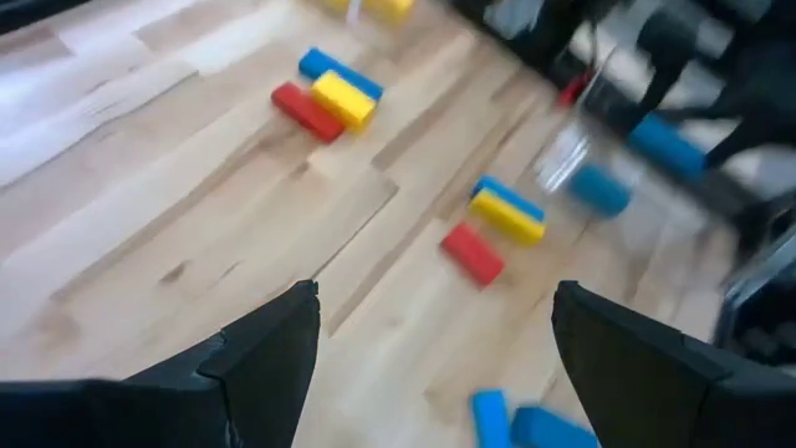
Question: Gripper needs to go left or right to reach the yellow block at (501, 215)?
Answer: right

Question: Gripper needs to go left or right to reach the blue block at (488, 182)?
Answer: right

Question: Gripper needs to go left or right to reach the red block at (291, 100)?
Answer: left

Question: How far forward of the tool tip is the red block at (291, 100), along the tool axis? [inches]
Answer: 13

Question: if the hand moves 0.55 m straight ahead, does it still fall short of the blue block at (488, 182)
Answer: no

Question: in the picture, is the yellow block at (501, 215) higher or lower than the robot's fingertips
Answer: higher

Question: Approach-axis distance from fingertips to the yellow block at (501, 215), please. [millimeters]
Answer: 288

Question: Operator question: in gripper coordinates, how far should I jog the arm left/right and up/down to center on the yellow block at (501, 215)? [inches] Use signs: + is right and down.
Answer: 4, 3

